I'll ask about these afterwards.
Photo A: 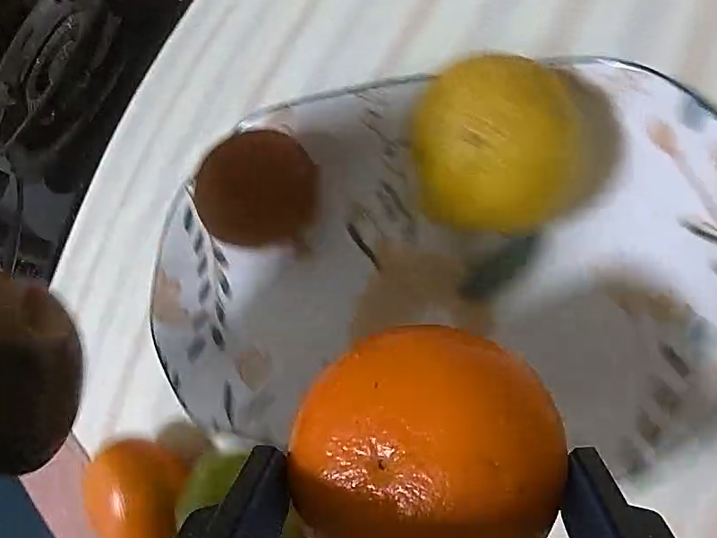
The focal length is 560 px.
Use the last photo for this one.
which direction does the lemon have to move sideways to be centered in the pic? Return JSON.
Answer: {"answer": "left"}
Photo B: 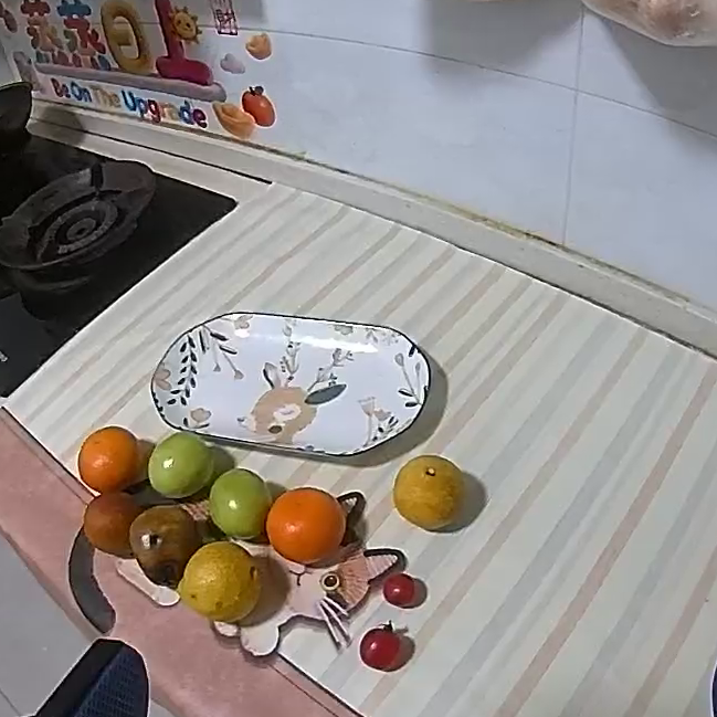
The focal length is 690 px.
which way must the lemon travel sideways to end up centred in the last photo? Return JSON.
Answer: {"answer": "right"}
